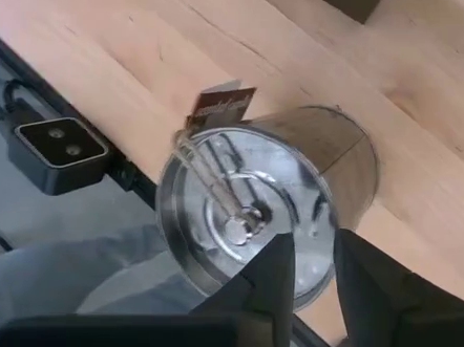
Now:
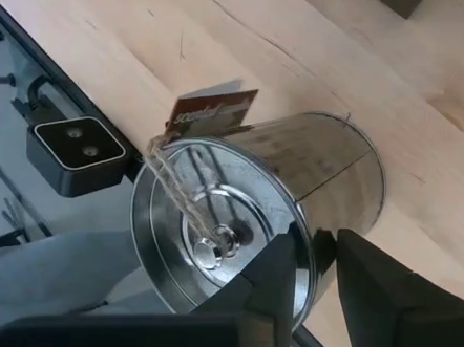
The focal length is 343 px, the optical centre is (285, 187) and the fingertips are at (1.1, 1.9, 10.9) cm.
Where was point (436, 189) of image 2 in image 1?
[395, 169]
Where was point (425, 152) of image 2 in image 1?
[384, 138]
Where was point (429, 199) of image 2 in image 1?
[390, 178]
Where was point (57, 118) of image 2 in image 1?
[37, 120]
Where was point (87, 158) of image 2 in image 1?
[71, 157]
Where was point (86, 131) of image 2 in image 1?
[67, 131]
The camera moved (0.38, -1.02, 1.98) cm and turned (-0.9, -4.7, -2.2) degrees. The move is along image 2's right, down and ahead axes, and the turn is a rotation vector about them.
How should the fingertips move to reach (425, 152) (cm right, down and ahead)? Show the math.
Match in image 1: (384, 138)
Lens distortion: small
With the camera's turn undone = (384, 138) rotated by (0.9, 4.7, 2.2) degrees = (418, 136)
Disparity in y = 136 - 152 = -16 px
Pixels from centre = 136 - 187 = -51 px
Depth = (focal length × move down - pixels from centre × move ahead) / disparity = (343 × (-1.02) - (-51) × 1.98) / (-16) = (-349.86 - (-100.98)) / (-16) = -248.88 / (-16) = 15.6 cm
Right of the camera = (x - centre x) × depth / focal length = (425 - 285) × 15.6 / 343 = 6.4 cm
Down from the camera = (y - centre y) × depth / focal length = (152 - 187) × 15.6 / 343 = -1.6 cm
Offset = (right, down, depth) - fingertips = (6.4, -1.6, 15.6) - (1.1, 1.9, 10.9) = (5.3, -3.5, 4.7) cm
Would closing now pinch that exact spot? no
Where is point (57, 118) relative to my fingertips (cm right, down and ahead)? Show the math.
Match in image 1: (37, 120)
Lens distortion: small
With the camera's turn undone = (37, 120) rotated by (0.9, 4.7, 2.2) degrees = (79, 110)
Disparity in x = 79 - 57 = 22 px
Pixels from centre = 79 - 285 = -206 px
Depth = (focal length × move right - pixels from centre × move ahead) / disparity = (343 × 0.38 - (-206) × 1.98) / 22 = (130.34 - (-407.88)) / 22 = 538.22 / 22 = 24.5 cm
Right of the camera ≈ -16.5 cm
Down from the camera ≈ -4.9 cm
Offset = (right, down, depth) - fingertips = (-16.5, -4.9, 24.5) - (1.1, 1.9, 10.9) = (-17.6, -6.8, 13.6) cm
Would closing now pinch that exact spot? no
